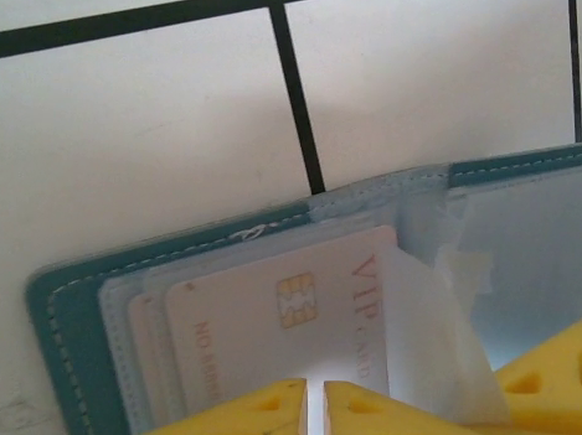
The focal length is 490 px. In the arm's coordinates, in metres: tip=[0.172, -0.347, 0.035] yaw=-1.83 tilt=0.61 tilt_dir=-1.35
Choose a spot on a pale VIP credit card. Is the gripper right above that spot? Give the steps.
Pale VIP credit card: pixel (295, 314)
Where the gripper would land: (269, 362)
Error right in the picture: about 0.007 m
Error up in the picture: about 0.009 m
Picture right, in the arm's axes = (cos(yaw), sin(yaw)) = (cos(-1.83), sin(-1.83)) = (-0.256, -0.967)
Picture up, in the arm's axes = (-sin(yaw), cos(yaw)) = (0.967, -0.256)
Move = error right * picture right + error up * picture up = 0.007 * (-0.256, -0.967) + 0.009 * (0.967, -0.256) = (0.007, -0.009) m
Target = tip + move = (0.172, -0.347) + (0.007, -0.009) = (0.179, -0.356) m
Distance to move = sqrt(0.007^2 + (-0.009)^2) = 0.011 m
Lined up (within 0.02 m)? 0.011 < 0.02, so yes
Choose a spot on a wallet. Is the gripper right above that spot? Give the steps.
Wallet: pixel (133, 293)
Where the gripper would land: (269, 362)
Error right in the picture: about -0.028 m
Error up in the picture: about 0.020 m
Picture right, in the arm's axes = (cos(yaw), sin(yaw)) = (cos(-1.83), sin(-1.83)) = (-0.256, -0.967)
Picture up, in the arm's axes = (-sin(yaw), cos(yaw)) = (0.967, -0.256)
Move = error right * picture right + error up * picture up = -0.028 * (-0.256, -0.967) + 0.020 * (0.967, -0.256) = (0.027, 0.022) m
Target = tip + move = (0.172, -0.347) + (0.027, 0.022) = (0.199, -0.325) m
Distance to move = sqrt(0.027^2 + 0.022^2) = 0.035 m
Lined up (within 0.02 m)? 0.035 >= 0.02, so no
